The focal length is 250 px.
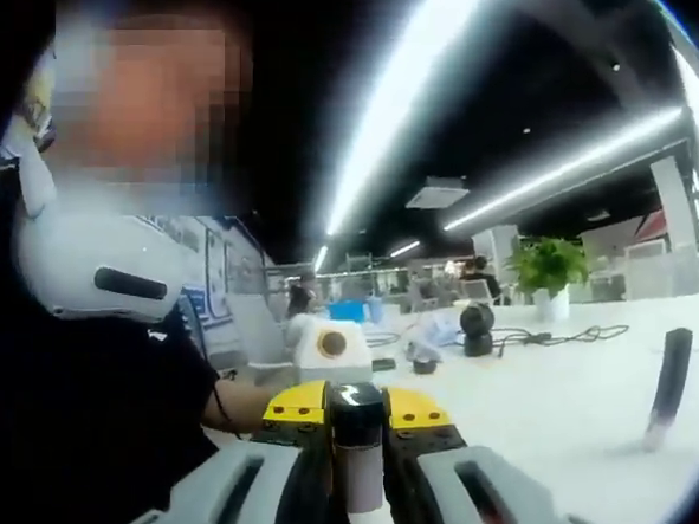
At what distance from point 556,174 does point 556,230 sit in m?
1.405

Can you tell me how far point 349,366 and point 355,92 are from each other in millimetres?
2366

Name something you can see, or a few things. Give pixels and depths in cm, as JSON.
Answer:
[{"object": "potted plant", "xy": [549, 271], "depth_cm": 64.9}]

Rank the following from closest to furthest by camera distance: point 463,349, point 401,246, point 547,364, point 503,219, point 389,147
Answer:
point 547,364 → point 463,349 → point 389,147 → point 503,219 → point 401,246

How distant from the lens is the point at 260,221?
4840 millimetres

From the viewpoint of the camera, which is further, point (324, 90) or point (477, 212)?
point (477, 212)

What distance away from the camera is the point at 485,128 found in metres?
2.259

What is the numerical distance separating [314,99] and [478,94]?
1.587 m

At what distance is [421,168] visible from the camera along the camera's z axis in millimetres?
3239

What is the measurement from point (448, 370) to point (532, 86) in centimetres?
265.3

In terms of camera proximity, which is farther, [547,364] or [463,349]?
[463,349]

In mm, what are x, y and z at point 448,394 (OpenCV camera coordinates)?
(175, 238, 378)

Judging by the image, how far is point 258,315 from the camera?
1358 mm

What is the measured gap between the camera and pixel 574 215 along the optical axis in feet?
10.442

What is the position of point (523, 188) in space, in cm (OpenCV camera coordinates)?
(278.3, -121.0, 320.6)

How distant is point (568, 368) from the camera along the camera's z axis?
306 mm

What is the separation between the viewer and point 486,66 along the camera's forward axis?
142.0 cm

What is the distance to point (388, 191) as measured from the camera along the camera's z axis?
3.926 m
